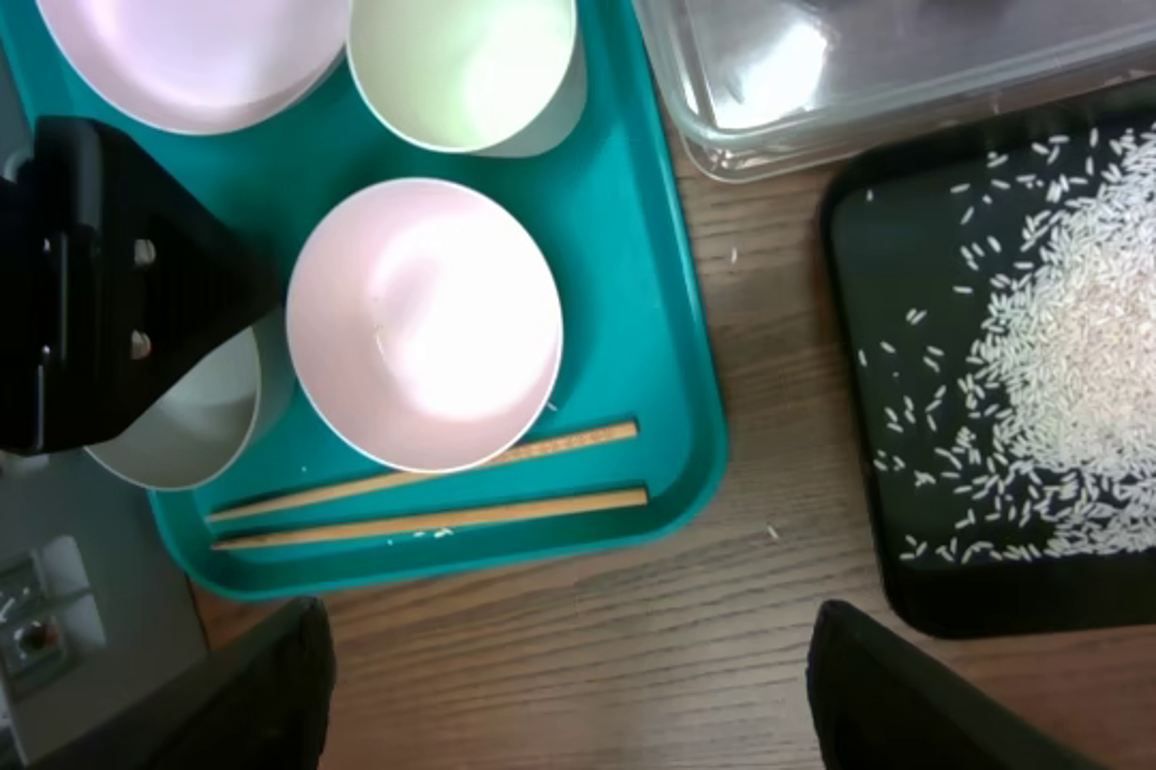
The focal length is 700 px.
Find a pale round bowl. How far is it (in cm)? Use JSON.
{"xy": [424, 298], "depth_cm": 32.1}
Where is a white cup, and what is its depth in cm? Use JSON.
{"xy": [467, 65], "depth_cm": 22.9}
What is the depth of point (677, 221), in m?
0.283
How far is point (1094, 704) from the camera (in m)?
0.293
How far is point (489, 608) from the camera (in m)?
0.355
